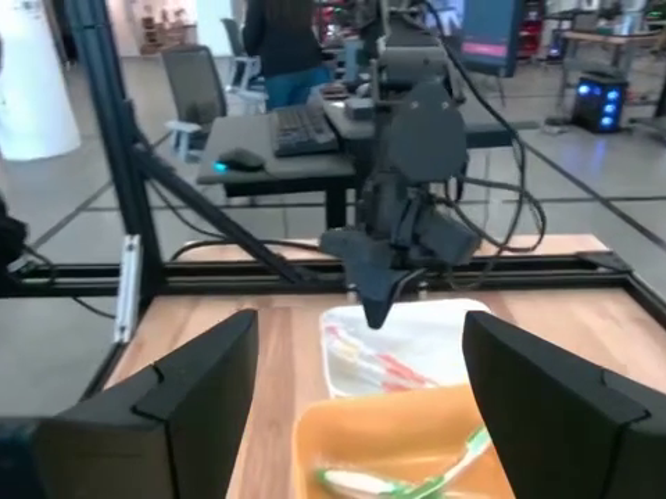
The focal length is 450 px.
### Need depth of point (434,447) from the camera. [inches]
It's roughly 17.0 inches from the lens.

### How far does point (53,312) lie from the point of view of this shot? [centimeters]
Close to 206.2 centimeters.

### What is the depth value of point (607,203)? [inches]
Estimated at 120.3 inches.

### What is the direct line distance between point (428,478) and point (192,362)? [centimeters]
Around 40.0 centimeters.

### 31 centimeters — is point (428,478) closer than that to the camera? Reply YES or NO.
NO.

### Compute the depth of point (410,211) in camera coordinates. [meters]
Depth: 0.417 meters.

